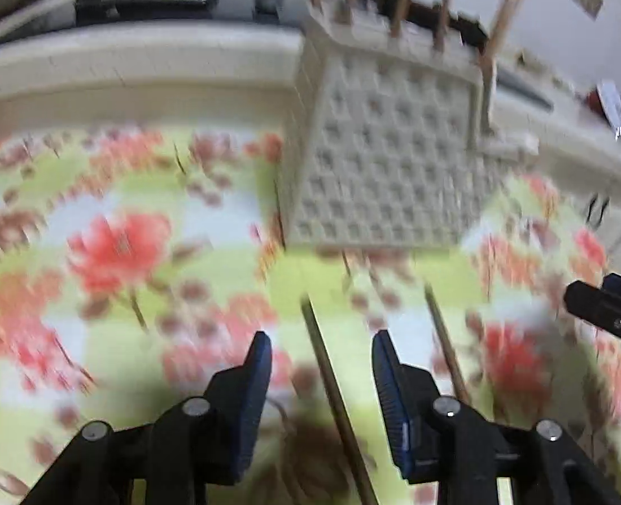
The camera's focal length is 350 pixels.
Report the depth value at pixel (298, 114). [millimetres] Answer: 200
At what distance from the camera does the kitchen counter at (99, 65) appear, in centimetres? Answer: 23.3
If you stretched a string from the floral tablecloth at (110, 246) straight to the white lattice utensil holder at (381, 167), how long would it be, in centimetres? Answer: 18.4
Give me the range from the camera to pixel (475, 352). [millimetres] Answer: 215
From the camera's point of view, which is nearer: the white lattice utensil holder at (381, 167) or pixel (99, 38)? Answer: white lattice utensil holder at (381, 167)
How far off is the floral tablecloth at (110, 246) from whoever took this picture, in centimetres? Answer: 21.0
